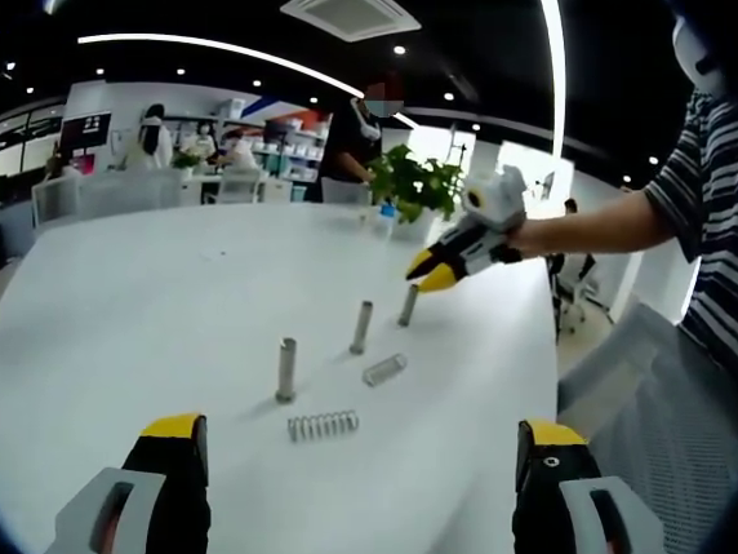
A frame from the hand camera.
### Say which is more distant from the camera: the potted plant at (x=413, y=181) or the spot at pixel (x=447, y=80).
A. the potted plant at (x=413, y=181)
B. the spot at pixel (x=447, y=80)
B. the spot at pixel (x=447, y=80)

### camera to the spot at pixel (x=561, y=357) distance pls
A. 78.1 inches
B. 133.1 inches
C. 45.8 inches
A. 78.1 inches

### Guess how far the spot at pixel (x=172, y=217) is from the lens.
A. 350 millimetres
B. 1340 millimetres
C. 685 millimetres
C. 685 millimetres

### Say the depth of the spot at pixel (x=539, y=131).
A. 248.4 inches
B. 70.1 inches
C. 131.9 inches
C. 131.9 inches

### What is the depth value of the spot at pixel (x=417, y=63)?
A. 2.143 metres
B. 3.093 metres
B. 3.093 metres

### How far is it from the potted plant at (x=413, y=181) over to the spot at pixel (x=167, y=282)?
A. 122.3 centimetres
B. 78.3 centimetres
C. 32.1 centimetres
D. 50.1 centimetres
B. 78.3 centimetres

